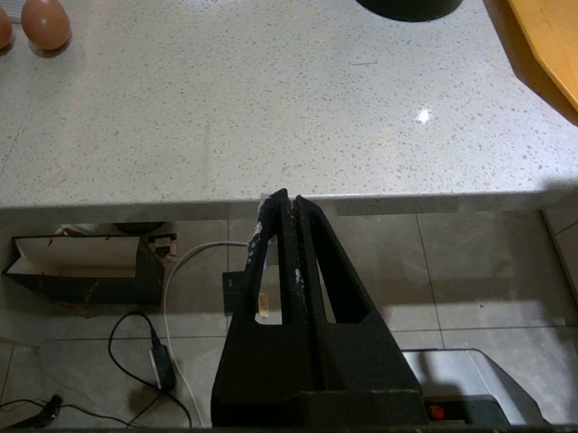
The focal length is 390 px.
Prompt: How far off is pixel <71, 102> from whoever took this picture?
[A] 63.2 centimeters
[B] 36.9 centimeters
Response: [B] 36.9 centimeters

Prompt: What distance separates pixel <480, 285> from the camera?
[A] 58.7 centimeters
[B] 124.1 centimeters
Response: [B] 124.1 centimeters

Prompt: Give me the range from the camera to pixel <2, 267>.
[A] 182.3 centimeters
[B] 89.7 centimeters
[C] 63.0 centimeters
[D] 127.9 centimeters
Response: [B] 89.7 centimeters

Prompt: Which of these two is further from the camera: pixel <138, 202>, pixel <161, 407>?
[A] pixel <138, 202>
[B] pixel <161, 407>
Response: [B] pixel <161, 407>

